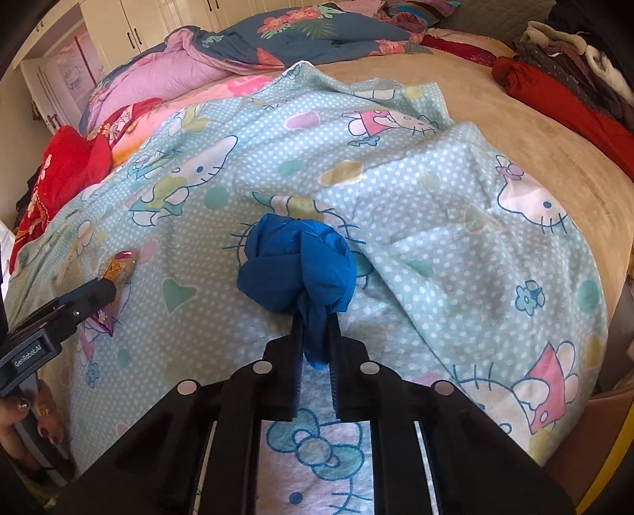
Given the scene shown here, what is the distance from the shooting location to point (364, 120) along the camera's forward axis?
8.42 inches

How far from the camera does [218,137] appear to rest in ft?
0.77

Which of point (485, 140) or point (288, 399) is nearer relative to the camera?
point (288, 399)

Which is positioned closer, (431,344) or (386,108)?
(431,344)

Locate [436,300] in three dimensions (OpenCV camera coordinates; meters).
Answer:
(0.064, 0.023, 0.118)

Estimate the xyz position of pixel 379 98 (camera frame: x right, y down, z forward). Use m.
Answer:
(0.075, -0.192, 0.242)

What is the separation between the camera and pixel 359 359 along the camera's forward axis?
0.08m

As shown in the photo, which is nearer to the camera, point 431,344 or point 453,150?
point 431,344

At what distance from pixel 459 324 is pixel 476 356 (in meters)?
0.02

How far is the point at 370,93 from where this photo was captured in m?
0.25

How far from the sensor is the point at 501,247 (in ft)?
0.38

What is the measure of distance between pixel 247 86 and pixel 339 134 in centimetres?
29.9

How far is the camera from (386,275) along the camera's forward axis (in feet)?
0.41

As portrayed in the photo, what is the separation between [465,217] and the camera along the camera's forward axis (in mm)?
135

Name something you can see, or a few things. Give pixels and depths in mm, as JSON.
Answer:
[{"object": "blue wad", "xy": [297, 261], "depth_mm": 116}]

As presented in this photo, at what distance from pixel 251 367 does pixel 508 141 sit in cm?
34.7

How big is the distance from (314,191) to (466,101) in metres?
0.34

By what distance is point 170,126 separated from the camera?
11.68 inches
